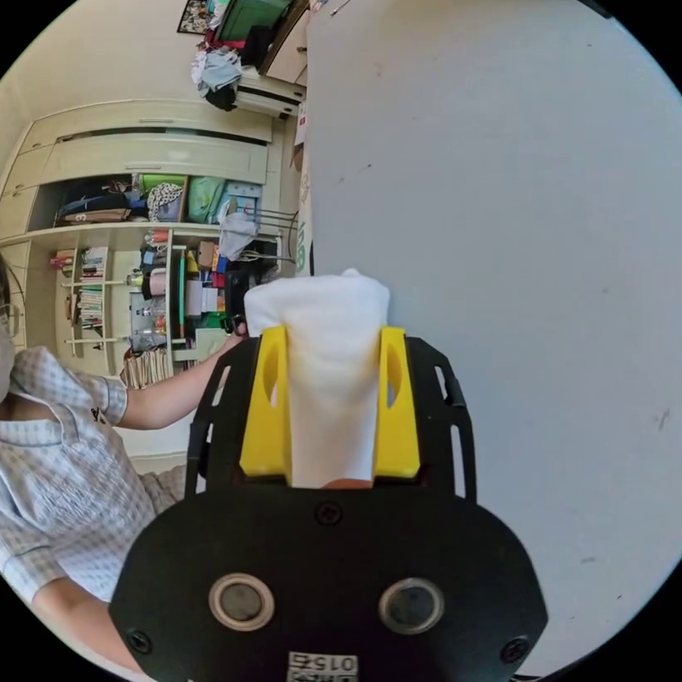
[request] Estimate the camera's range to pixel (178, 354).
[reply] Looks like 1.56 m.
[request] I need to know which is nearer the camera, pixel (209, 201) or pixel (198, 322).
[reply] Pixel (209, 201) is closer to the camera.
[request] Tell me the distance between the camera and pixel (179, 170).
[reply] About 1.28 m.
[request] How far off is pixel (179, 170) from pixel (209, 201)?
[reply] Close to 0.38 m.
[request] What is the true 3D distance from pixel (182, 191) to pixel (198, 322)?
[reply] Estimated: 1.12 m.
[request] Which of these two is further from the camera: pixel (311, 153), pixel (182, 191)?
[reply] Pixel (182, 191).
